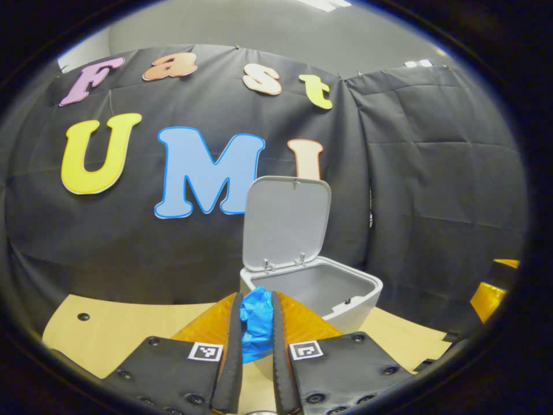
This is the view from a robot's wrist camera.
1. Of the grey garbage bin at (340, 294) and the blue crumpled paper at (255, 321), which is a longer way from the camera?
The grey garbage bin, I'd say.
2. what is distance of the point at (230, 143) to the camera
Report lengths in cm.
The camera is 61 cm from the point at (230, 143).
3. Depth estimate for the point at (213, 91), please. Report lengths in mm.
About 562 mm from the camera.
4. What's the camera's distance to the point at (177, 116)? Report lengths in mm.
It's 506 mm away.
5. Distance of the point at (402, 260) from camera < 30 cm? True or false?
False
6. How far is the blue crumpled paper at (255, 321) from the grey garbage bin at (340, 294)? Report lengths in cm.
Somewhere around 36 cm.
